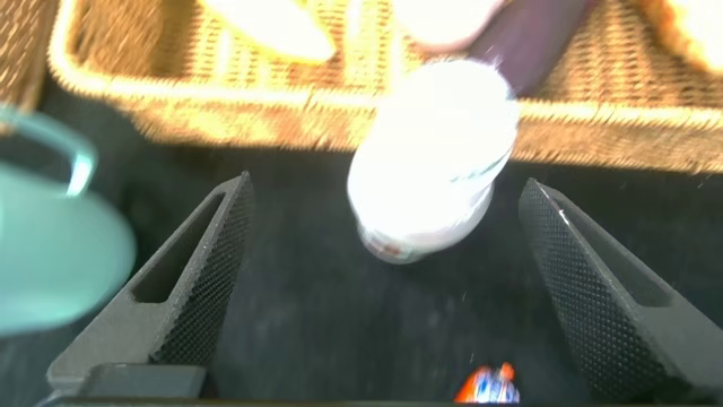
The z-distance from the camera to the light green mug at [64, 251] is 17.0 centimeters.
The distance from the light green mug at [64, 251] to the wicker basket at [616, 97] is 31.4 centimeters.
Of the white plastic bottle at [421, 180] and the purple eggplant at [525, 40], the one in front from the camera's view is the white plastic bottle.
